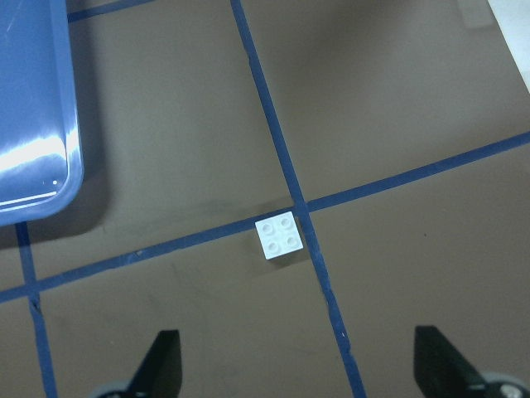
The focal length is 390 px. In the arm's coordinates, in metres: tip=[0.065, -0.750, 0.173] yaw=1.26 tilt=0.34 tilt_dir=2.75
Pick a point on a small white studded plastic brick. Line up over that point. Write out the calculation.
Small white studded plastic brick: at (278, 234)
Where the gripper would land: (278, 313)
Offset right in the picture ≈ 0.001 m
Offset up in the picture ≈ 0.063 m
Picture right, in the arm's axes = (cos(yaw), sin(yaw)) = (cos(1.26), sin(1.26)) = (0.306, 0.952)
Picture up, in the arm's axes = (-sin(yaw), cos(yaw)) = (-0.952, 0.306)
Move = offset right × picture right + offset up × picture up = 0.001 × (0.306, 0.952) + 0.063 × (-0.952, 0.306) = (-0.060, 0.020) m
Target = tip + move = (0.065, -0.750) + (-0.060, 0.020) = (0.005, -0.730) m
Distance to move = √((-0.060)² + 0.020²) = 0.063 m
Lined up to begin with (within 0.02 m)? 0.063 ≥ 0.02, so no
